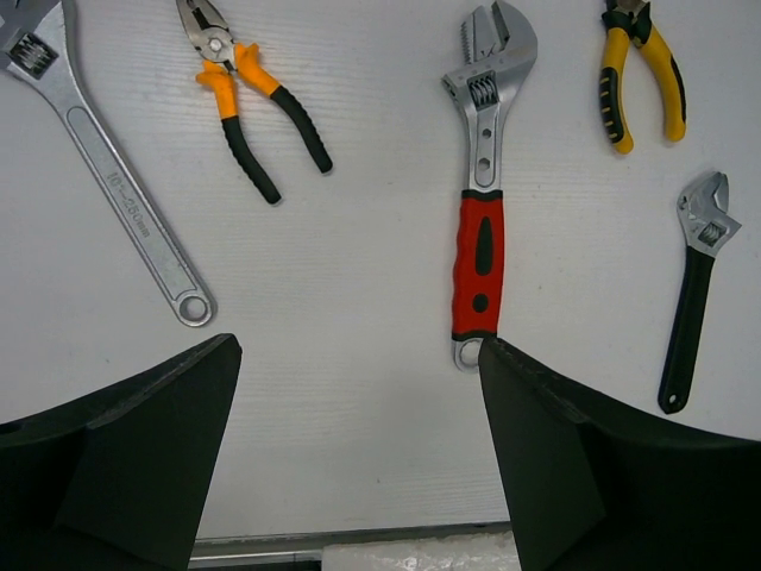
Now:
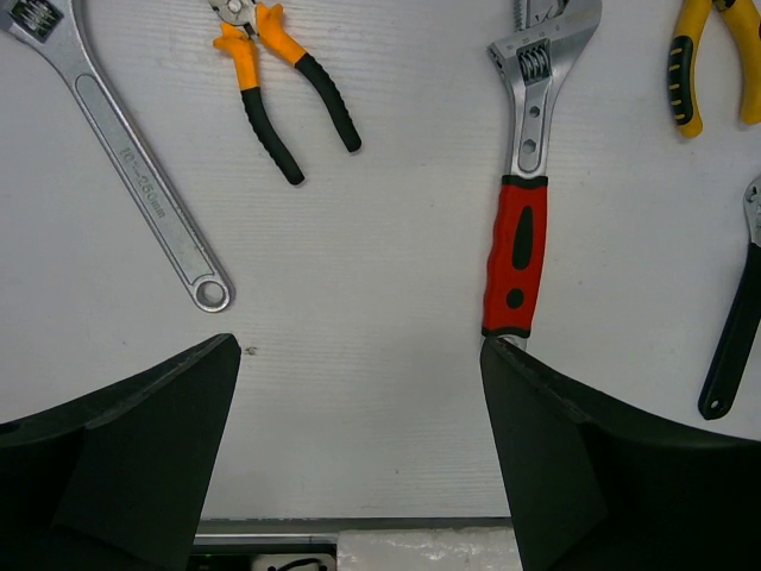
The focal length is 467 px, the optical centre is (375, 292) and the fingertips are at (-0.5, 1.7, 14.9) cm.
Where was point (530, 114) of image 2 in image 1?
[483, 135]
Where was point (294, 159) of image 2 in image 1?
[271, 181]
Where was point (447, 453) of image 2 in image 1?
[426, 460]
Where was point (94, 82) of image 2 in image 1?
[85, 114]
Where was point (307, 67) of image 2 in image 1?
[281, 98]
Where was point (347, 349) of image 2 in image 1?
[326, 358]
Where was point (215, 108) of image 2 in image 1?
[197, 136]
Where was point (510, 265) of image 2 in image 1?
[474, 272]
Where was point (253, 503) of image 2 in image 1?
[239, 520]
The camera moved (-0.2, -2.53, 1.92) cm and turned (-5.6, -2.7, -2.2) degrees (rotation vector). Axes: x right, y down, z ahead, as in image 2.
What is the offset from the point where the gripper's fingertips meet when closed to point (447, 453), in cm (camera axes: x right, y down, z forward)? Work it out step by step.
In image 1: (426, 460)
Lens distortion: small
Without the rotation = (426, 460) rotated by (5.6, 2.7, 2.2) degrees = (441, 413)
Parallax in y = 413 - 453 = -40 px
Pixels from centre = 413 - 292 = 121 px
Depth = (focal length * move down - pixels from centre * move ahead) / parallax = (467 * (-2.53) - 121 * 1.92) / (-40) = (-1181.51 - 232.32) / (-40) = -1413.83 / (-40) = 35.3 cm
Right of the camera = (x - centre x) * depth / focal length = (447 - 375) * 35.3 / 467 = 5.4 cm
Down from the camera = (y - centre y) * depth / focal length = (453 - 292) * 35.3 / 467 = 12.2 cm
From the fingertips = (right, down, depth) - fingertips = (5.4, 12.2, 35.3) - (-0.5, 1.7, 14.9) = (5.9, 10.5, 20.4) cm
Between the fingers? no
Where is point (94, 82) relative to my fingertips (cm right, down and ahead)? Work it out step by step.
In image 1: (85, 114)
Lens distortion: small
Without the rotation = (85, 114) rotated by (5.6, 2.7, 2.2) degrees = (111, 54)
Parallax in y = 54 - 82 = -28 px
Pixels from centre = 54 - 292 = -238 px
Depth = (focal length * move down - pixels from centre * move ahead) / parallax = (467 * (-2.53) - (-238) * 1.92) / (-28) = (-1181.51 - (-456.96)) / (-28) = -724.55 / (-28) = 25.9 cm
Right of the camera ~ -15.9 cm
Down from the camera ~ -11.8 cm
From the fingertips = (right, down, depth) - fingertips = (-15.9, -11.8, 25.9) - (-0.5, 1.7, 14.9) = (-15.4, -13.5, 11.0) cm
Between the fingers? no
